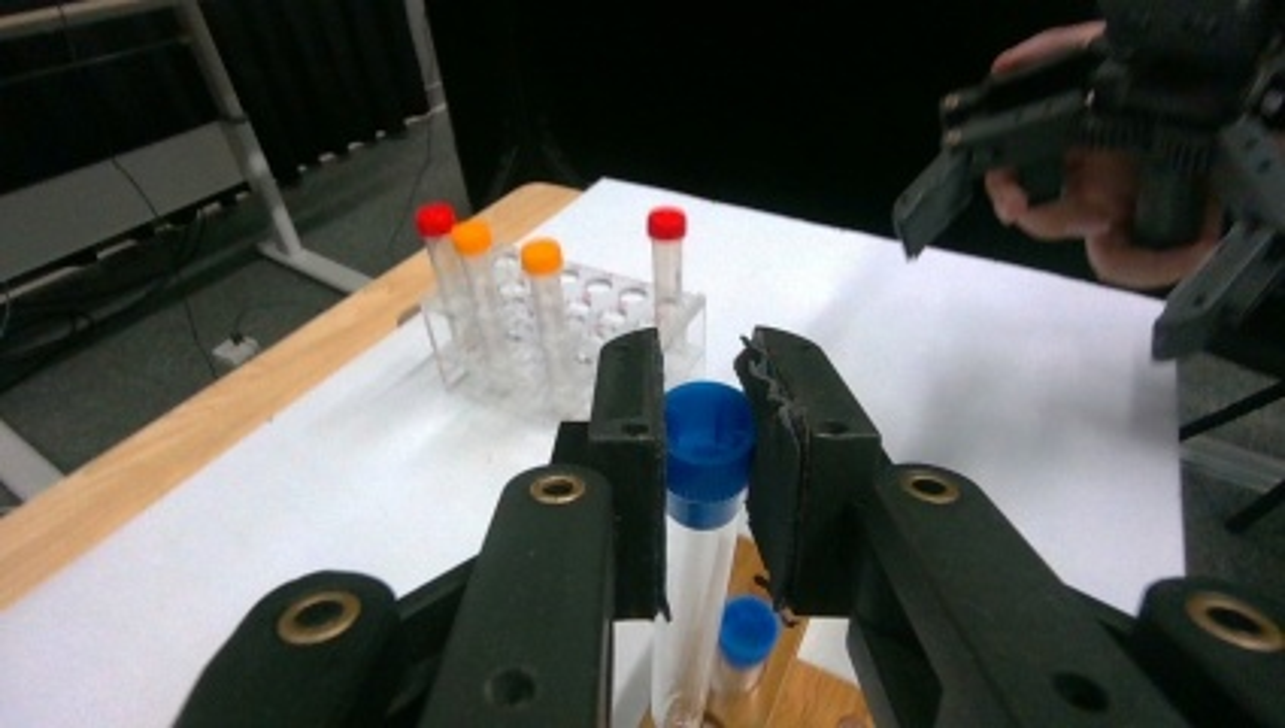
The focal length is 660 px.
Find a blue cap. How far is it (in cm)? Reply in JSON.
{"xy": [753, 626], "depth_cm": 17.7}
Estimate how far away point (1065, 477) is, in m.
0.363
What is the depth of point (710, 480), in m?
0.092
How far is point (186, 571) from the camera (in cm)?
33.9
